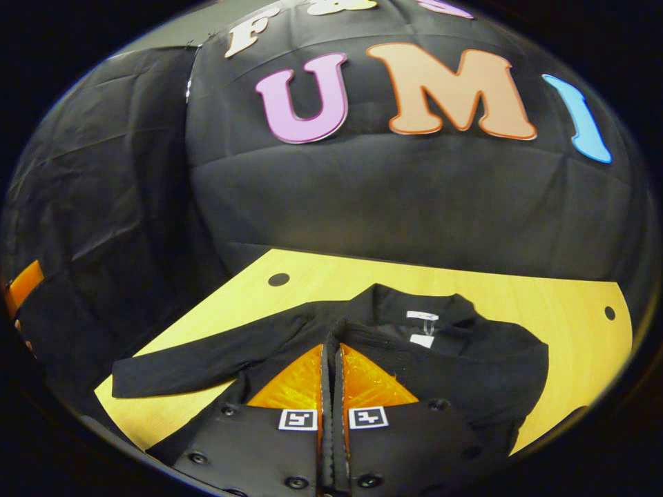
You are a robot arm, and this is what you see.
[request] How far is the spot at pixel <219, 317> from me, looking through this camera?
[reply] Around 43.8 centimeters.
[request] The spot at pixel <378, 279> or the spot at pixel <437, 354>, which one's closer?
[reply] The spot at pixel <437, 354>.
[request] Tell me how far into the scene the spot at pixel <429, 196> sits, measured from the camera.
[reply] Around 50.3 centimeters.
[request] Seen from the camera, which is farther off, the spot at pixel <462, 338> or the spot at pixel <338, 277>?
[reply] The spot at pixel <338, 277>.
